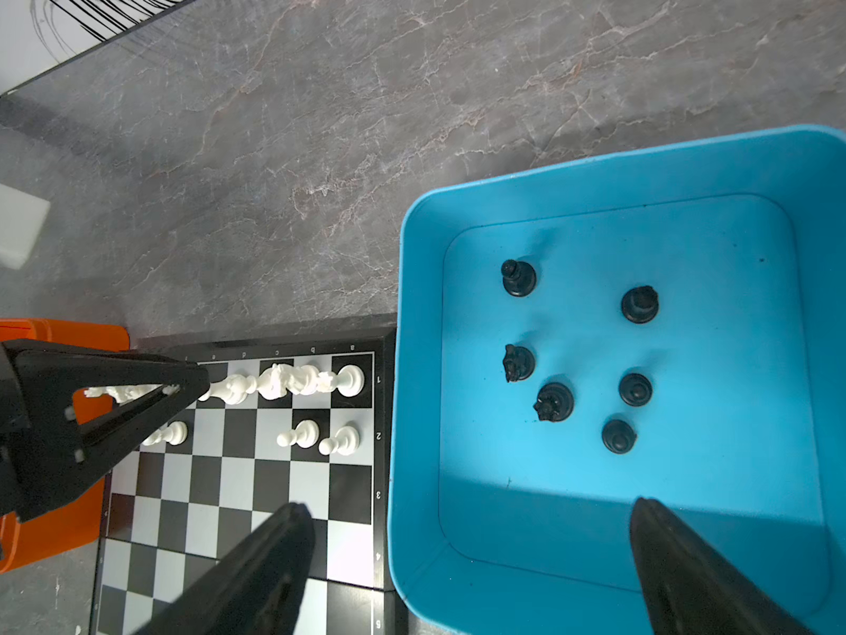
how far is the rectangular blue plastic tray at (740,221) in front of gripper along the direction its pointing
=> 11.4 centimetres
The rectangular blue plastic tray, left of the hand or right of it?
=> Right
